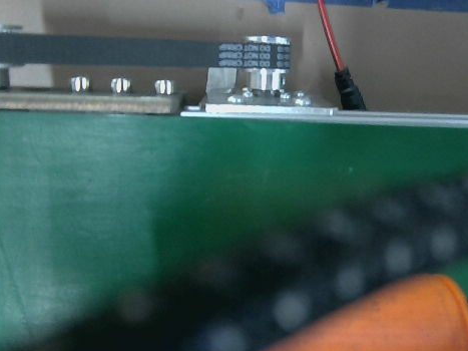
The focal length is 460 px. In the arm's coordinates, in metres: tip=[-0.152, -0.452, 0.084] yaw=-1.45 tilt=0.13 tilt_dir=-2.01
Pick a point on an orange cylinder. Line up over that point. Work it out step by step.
Orange cylinder: at (409, 334)
Where the gripper would land: (324, 313)
Offset right in the image ≈ 0.019 m
Offset up in the image ≈ 0.009 m (measured in the arm's xy plane; from this camera angle, the point appears below the landing spot)
Image right, in the arm's axes = (cos(yaw), sin(yaw)) = (cos(-1.45), sin(-1.45)) = (0.121, -0.993)
Image up, in the arm's axes = (-sin(yaw), cos(yaw)) = (0.993, 0.121)
Move = offset right · image right + offset up · image up = 0.019 · (0.121, -0.993) + 0.009 · (0.993, 0.121) = (0.011, -0.018) m
Target = tip + move = (-0.152, -0.452) + (0.011, -0.018) = (-0.141, -0.470) m
Distance to move = √(0.011² + (-0.018)²) = 0.021 m
Lined up already (within 0.02 m)? 0.021 ≥ 0.02, so no
